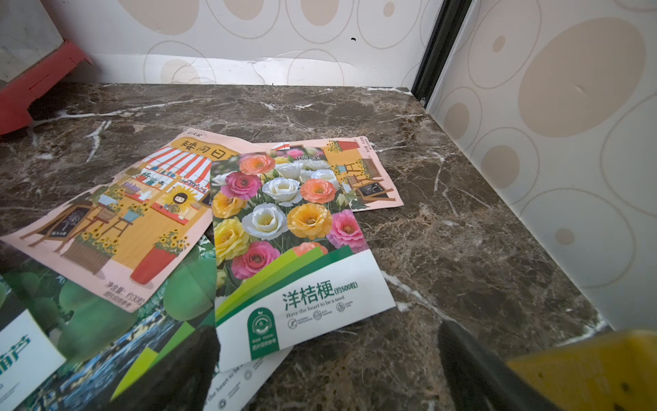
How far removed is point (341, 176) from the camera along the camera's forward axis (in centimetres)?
24.4

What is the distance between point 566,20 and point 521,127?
105 millimetres

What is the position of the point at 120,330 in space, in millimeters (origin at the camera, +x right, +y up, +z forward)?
(-128, -73, 143)

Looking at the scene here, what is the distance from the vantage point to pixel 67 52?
0.288m

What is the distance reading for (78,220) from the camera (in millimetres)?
177

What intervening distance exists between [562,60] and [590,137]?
0.086m

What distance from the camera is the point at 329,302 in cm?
16.1

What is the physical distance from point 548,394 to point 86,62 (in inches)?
23.28

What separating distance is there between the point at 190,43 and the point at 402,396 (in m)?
0.476

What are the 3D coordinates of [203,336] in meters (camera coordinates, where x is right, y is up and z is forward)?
(-0.046, -0.046, 0.086)

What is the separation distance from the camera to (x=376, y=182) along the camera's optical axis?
0.245 m

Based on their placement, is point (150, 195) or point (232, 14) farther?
point (232, 14)

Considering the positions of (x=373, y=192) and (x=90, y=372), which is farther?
(x=373, y=192)

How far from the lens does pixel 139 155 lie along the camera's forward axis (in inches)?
9.49

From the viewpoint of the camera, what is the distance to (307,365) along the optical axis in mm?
142

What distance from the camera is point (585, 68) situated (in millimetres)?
235

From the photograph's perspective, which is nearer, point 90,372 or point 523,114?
point 90,372
